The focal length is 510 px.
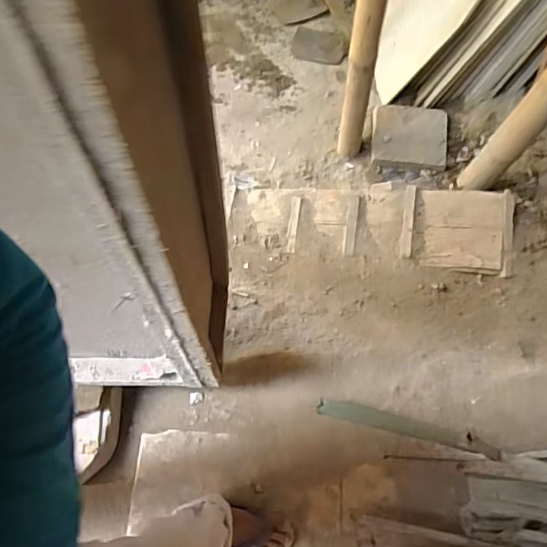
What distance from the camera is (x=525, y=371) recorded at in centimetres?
148.4

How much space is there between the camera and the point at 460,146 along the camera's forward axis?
1985 mm

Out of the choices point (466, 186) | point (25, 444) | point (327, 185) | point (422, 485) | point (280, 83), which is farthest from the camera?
point (280, 83)

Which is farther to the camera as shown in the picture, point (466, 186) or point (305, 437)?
point (466, 186)

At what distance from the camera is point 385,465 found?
131.5 cm

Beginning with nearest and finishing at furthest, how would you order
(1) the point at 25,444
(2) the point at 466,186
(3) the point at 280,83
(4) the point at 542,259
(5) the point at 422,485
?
(1) the point at 25,444 < (5) the point at 422,485 < (4) the point at 542,259 < (2) the point at 466,186 < (3) the point at 280,83

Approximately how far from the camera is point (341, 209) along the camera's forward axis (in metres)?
1.83

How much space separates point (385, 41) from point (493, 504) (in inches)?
69.88

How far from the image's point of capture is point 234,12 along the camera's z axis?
260.5 cm

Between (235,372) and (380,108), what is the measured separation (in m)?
1.27

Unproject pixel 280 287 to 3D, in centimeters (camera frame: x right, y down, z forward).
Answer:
(2.2, 4.6, 169.9)

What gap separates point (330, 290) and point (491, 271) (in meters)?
0.52

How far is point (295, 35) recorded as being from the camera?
2427 mm

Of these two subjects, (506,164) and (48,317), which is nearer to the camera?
(48,317)

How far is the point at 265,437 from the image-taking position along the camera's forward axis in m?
1.30

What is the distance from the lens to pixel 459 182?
1902 millimetres

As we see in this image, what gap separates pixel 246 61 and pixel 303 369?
157.3 cm

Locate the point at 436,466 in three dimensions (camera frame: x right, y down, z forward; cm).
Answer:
(41.2, 48.8, 129.3)

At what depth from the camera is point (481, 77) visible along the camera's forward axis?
195.7cm

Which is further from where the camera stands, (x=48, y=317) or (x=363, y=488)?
(x=363, y=488)

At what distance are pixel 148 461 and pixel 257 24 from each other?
2.16 metres

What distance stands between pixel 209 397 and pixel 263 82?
1.52 metres

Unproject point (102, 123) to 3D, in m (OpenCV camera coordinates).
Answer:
(-0.124, -0.108, 0.364)
